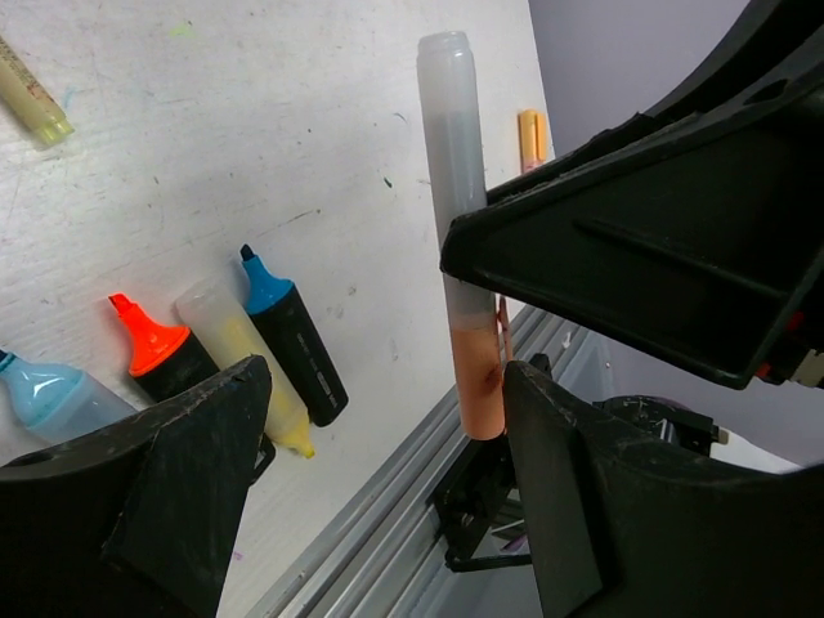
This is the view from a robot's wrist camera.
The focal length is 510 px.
The orange cap @ x=156, y=341 has a depth from the camera of 18.7 cm.
The nearer to the camera, of the blue marker @ x=276, y=308 and the yellow cap @ x=53, y=131, is the yellow cap.
The width across the blue marker @ x=276, y=308 works out to 2.4 cm.
The segment joining the yellow cap @ x=53, y=131 and the orange cap @ x=156, y=341 has a length of 7.7 cm.
